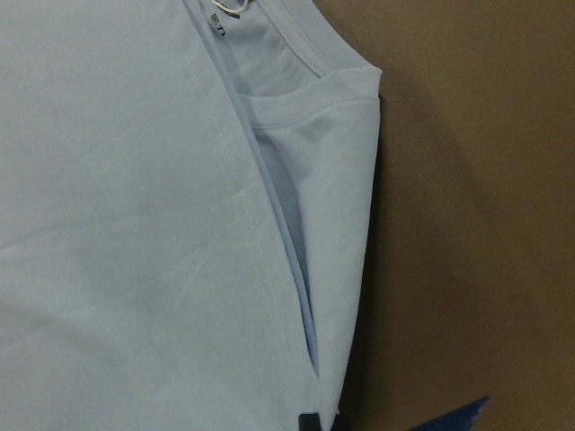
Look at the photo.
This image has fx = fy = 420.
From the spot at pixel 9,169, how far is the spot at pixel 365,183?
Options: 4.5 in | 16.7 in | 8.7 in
8.7 in
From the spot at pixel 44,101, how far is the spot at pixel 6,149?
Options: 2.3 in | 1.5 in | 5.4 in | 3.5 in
1.5 in
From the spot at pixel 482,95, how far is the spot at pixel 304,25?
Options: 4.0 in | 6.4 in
4.0 in
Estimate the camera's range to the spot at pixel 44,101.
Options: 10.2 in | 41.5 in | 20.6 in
10.2 in
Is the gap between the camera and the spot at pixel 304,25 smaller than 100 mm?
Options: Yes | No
No
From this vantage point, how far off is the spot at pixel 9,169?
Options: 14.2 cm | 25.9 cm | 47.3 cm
25.9 cm
